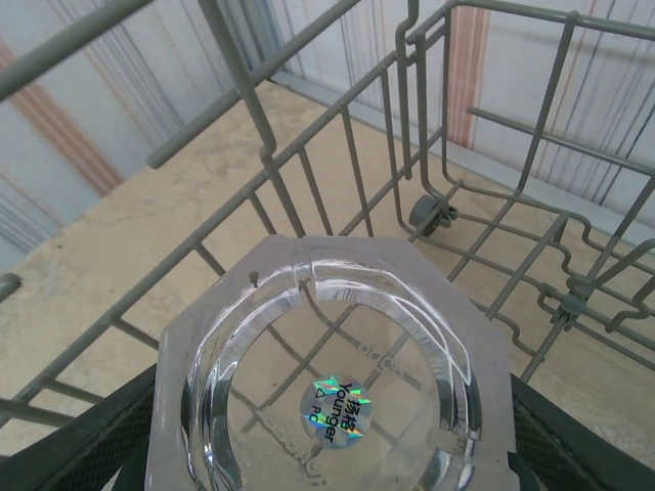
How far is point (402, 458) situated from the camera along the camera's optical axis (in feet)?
0.241

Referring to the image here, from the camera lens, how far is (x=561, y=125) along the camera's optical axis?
307 mm

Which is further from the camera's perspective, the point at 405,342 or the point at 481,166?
the point at 481,166

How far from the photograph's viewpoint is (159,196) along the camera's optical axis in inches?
16.65

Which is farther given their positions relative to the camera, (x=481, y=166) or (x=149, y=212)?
(x=149, y=212)

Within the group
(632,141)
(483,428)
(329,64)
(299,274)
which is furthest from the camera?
(329,64)

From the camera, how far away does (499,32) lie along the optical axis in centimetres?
29.5

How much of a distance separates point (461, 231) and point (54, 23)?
1.391 feet

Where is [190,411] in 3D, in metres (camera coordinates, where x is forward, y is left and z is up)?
(0.075, 0.025, -0.031)

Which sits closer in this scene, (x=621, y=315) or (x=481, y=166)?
(x=621, y=315)

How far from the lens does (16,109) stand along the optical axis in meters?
0.397

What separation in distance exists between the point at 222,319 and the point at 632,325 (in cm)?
27.5

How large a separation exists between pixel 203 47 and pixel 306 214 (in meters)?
0.282

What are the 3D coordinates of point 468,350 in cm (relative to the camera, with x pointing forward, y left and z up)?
(7.4, -2.6, -2.0)

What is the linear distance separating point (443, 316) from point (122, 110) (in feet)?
1.626

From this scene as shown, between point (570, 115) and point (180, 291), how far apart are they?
0.339 meters

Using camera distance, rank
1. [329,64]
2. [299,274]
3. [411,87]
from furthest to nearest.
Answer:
[329,64]
[411,87]
[299,274]

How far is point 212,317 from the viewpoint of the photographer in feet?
0.277

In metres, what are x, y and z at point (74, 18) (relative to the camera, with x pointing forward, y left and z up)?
(0.392, 0.246, 0.220)

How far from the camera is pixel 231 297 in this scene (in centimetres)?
8.8

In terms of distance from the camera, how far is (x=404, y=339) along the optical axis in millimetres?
80

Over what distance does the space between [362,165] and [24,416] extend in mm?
317

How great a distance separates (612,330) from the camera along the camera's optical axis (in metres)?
0.248
